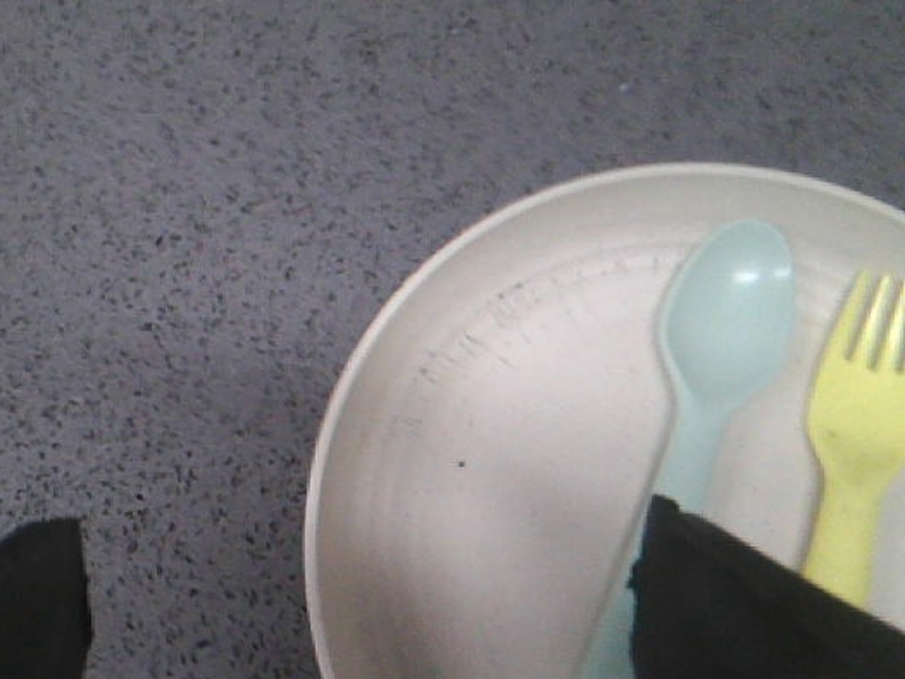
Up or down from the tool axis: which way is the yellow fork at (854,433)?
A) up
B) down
B
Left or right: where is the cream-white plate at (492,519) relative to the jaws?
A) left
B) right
B
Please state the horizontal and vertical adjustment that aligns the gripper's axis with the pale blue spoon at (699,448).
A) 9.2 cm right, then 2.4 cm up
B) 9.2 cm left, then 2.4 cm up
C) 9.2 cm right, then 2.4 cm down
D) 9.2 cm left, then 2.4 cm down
C
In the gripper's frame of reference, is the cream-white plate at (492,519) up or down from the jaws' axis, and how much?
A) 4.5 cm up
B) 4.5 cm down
B
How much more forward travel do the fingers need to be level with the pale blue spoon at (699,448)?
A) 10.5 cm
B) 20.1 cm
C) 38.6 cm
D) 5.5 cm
A
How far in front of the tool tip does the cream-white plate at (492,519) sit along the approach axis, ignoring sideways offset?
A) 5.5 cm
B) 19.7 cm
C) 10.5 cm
C
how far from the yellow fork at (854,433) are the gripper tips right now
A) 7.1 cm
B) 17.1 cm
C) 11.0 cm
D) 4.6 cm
B
